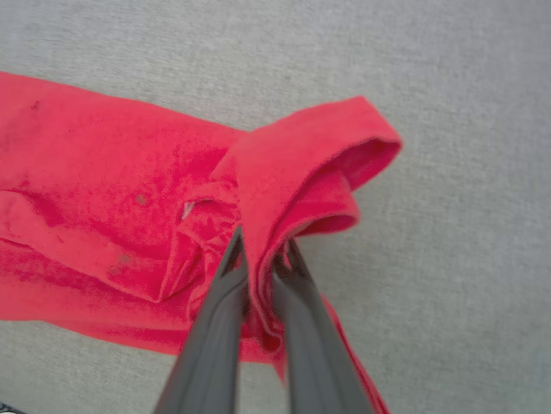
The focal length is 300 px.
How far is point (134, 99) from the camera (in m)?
0.18
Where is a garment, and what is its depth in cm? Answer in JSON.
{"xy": [64, 199], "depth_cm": 17.0}
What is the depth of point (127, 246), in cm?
16.4
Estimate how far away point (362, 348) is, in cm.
14.9
